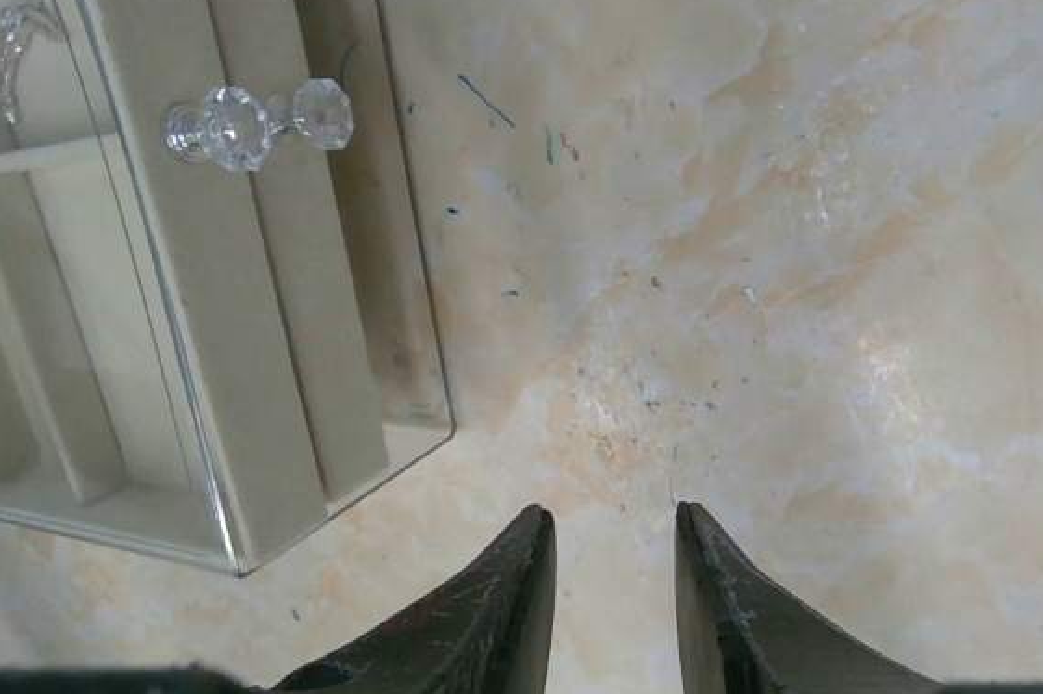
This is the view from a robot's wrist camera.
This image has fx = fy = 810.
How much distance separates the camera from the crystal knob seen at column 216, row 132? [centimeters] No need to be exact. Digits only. 18
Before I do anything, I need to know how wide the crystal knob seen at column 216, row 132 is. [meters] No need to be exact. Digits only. 0.02
